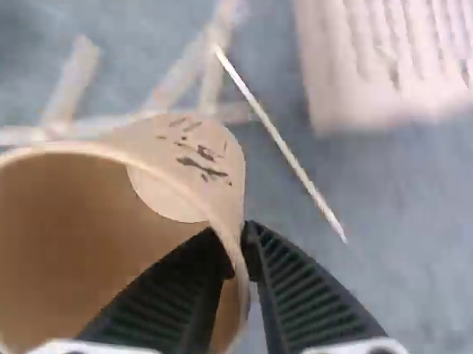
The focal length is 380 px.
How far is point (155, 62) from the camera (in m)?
0.297
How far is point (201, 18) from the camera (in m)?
0.310
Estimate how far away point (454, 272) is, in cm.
36.0
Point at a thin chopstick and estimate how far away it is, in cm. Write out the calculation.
Position in the image: (279, 146)
Edge pixels: (215, 46), (347, 241)
Span in pixels = √((347 − 215)² + (241 − 46)²) = 235 px
Actual span ≈ 19.7 cm
Distance = focal length × actual span ÷ span in pixels = 380 × 19.7 ÷ 235 = 31.9 cm
